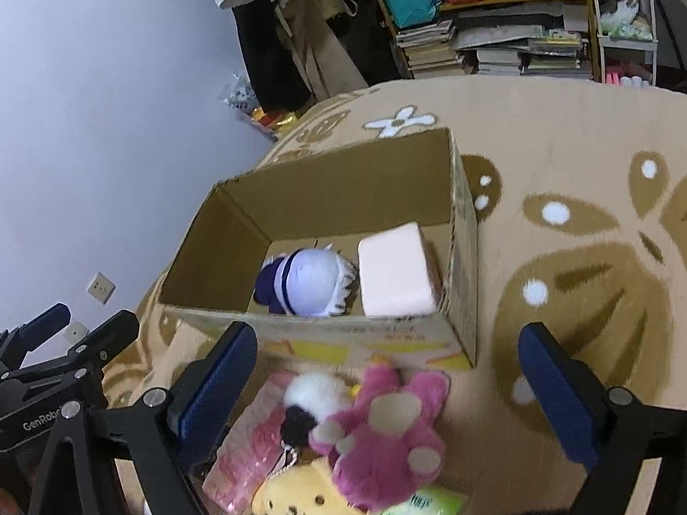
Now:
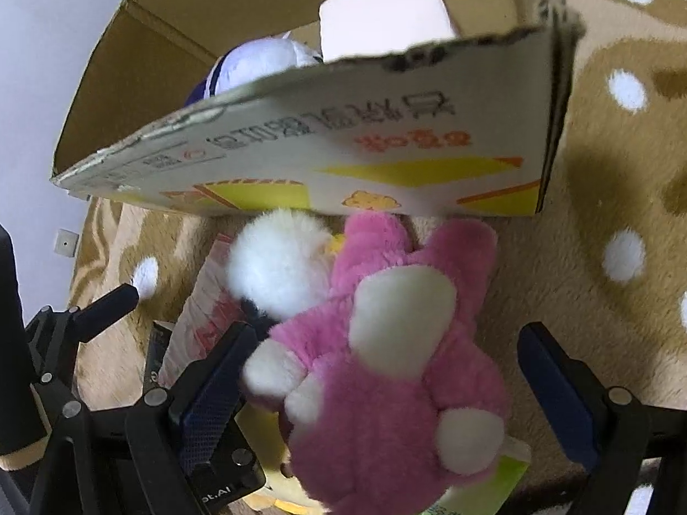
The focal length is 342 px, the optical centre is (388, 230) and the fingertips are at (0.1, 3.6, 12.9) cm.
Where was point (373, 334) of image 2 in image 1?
[379, 419]
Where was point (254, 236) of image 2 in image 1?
[306, 379]
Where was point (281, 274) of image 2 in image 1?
[323, 398]
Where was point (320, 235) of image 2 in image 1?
[346, 387]
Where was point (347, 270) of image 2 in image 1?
[366, 393]
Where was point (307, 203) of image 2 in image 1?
[344, 357]
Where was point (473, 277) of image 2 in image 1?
[430, 399]
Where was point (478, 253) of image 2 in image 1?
[434, 389]
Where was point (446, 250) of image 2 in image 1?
[418, 387]
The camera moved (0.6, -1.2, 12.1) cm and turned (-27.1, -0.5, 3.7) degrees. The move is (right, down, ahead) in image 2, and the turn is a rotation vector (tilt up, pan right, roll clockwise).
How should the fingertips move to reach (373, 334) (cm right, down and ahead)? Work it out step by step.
In image 1: (379, 419)
Lens distortion: too large to triangulate
Depth ≈ 9.4 cm
Right of the camera = (x - centre x) × depth / focal length = (373 - 388) × 9.4 / 342 = -0.4 cm
Down from the camera = (y - centre y) × depth / focal length = (334 - 230) × 9.4 / 342 = 2.9 cm
Offset = (right, down, depth) - fingertips = (-0.4, 2.9, 9.4) - (0.1, 3.6, 12.9) = (-0.5, -0.7, -3.5) cm
Would the fingertips close on that exact spot? maybe
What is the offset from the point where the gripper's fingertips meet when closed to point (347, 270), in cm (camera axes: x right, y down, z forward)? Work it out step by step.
In image 1: (366, 393)
Lens distortion: too large to triangulate
Depth ≈ 12.2 cm
Right of the camera = (x - centre x) × depth / focal length = (347 - 388) × 12.2 / 342 = -1.5 cm
Down from the camera = (y - centre y) × depth / focal length = (270 - 230) × 12.2 / 342 = 1.4 cm
Offset = (right, down, depth) - fingertips = (-1.5, 1.4, 12.2) - (0.1, 3.6, 12.9) = (-1.6, -2.2, -0.7) cm
Would the fingertips close on that exact spot? no
